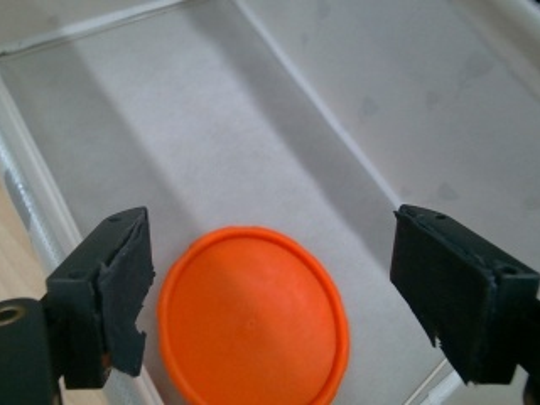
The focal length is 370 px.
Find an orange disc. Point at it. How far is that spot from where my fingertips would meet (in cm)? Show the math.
Where the fingertips would meet: pixel (271, 223), depth ≈ 11.2 cm
Orange disc: pixel (253, 336), depth ≈ 28.2 cm
Forward = object depth − fingertip depth = 28.2 − 11.2 = 17.0 cm
Right of the fingertips ≈ 0.0 cm
Down from the fingertips ≈ 9.7 cm
Straight-line distance = √(forward² + right² + down²) = √(17.0² + 0.0² + 9.7²) = 19.6 cm
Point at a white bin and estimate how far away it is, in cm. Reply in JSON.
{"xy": [280, 113], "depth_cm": 37.1}
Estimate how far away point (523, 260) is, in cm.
27.9
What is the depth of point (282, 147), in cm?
35.7
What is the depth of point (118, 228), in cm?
8.5
